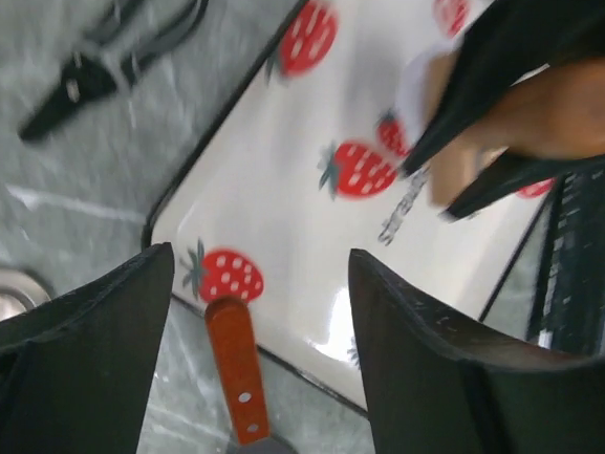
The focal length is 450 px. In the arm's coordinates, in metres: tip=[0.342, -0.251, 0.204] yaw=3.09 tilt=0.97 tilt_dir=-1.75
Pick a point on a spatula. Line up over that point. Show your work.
Spatula: pixel (239, 370)
Going straight down, the gripper lands at: (223, 246)
Gap right in the image ≈ 0.006 m
Gap up in the image ≈ -0.071 m
Image right, in the arm's axes = (cos(yaw), sin(yaw)) = (cos(3.09), sin(3.09)) = (-0.999, 0.052)
Image up, in the arm's axes = (-sin(yaw), cos(yaw)) = (-0.052, -0.999)
Move = gap right × image right + gap up × image up = 0.006 × (-0.999, 0.052) + (-0.071) × (-0.052, -0.999) = (-0.002, 0.071) m
Target = tip + move = (0.342, -0.251) + (-0.002, 0.071) = (0.340, -0.180) m
Length of the move = √((-0.002)² + 0.071²) = 0.071 m
Lined up to begin with (within 0.02 m)? 0.071 ≥ 0.02, so no
